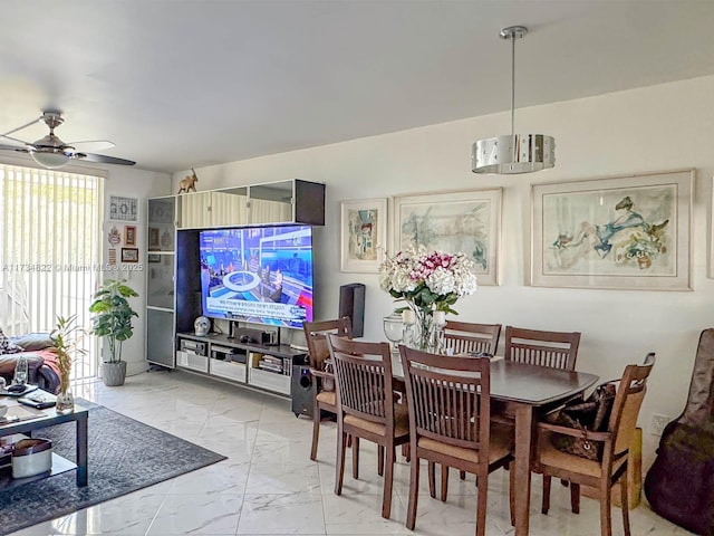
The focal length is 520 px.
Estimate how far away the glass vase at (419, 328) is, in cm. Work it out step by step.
Endpoints: (418, 306), (421, 349)
Physical size ≈ 24.9 cm
Size in pixels = √((421 - 418)² + (349 - 306)²) = 43 px
Distance from the camera = focal length × physical size / size in pixels = 520 × 24.9 / 43 = 301.1 cm
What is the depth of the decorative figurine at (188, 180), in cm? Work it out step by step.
Endpoints: (193, 168), (193, 191)
Physical size ≈ 26.0 cm
Size in pixels = 191 - 168 = 23 px
Distance from the camera = focal length × physical size / size in pixels = 520 × 26.0 / 23 = 587.8 cm
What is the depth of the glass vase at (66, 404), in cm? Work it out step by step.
Endpoints: (66, 391), (66, 413)
Physical size ≈ 13.2 cm
Size in pixels = 413 - 391 = 22 px
Distance from the camera = focal length × physical size / size in pixels = 520 × 13.2 / 22 = 312.0 cm
